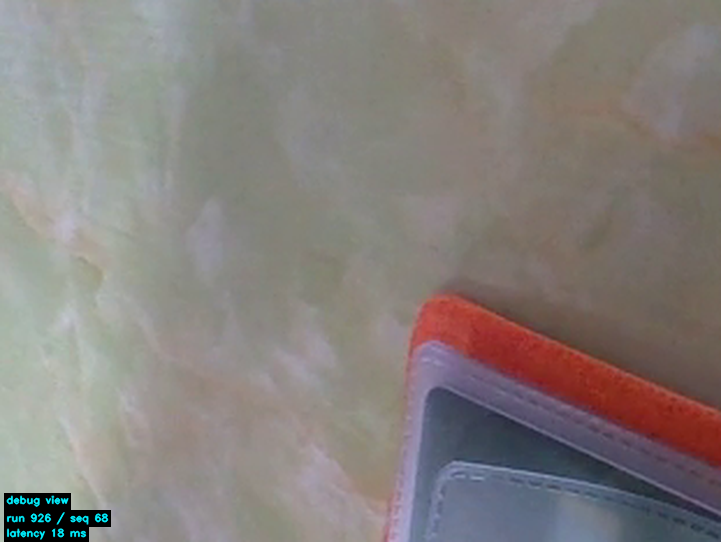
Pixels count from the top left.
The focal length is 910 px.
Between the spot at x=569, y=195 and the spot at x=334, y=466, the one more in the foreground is the spot at x=569, y=195.
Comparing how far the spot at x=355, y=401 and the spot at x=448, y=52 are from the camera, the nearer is the spot at x=448, y=52.
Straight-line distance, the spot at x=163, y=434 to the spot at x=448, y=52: 106 millimeters.
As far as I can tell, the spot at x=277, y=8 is 140 millimeters from the camera.
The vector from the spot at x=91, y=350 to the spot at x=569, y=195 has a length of 133 millimeters.
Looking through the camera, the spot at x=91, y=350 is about 205 millimeters away.
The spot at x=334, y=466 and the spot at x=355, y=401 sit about 13 millimeters from each other.
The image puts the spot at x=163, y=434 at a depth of 187 millimeters.
